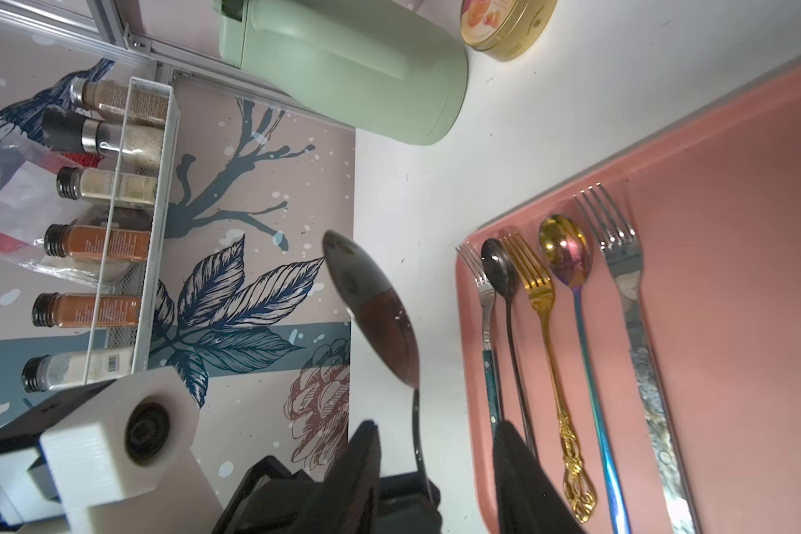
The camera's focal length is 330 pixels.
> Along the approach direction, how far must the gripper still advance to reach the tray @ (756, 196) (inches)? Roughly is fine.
~4 inches
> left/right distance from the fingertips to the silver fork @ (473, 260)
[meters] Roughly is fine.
right 0.04 meters
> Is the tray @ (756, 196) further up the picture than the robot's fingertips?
yes
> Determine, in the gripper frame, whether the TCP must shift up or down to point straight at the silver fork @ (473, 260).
down
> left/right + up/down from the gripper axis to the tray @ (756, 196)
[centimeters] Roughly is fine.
right 17 centimeters; up 4 centimeters
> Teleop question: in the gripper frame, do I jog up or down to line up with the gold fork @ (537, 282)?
down
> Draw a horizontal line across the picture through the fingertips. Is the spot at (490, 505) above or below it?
below
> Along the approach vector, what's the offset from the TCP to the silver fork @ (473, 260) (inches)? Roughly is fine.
~10 inches
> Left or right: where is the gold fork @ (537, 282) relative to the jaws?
right
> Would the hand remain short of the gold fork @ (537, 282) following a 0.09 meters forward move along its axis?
yes
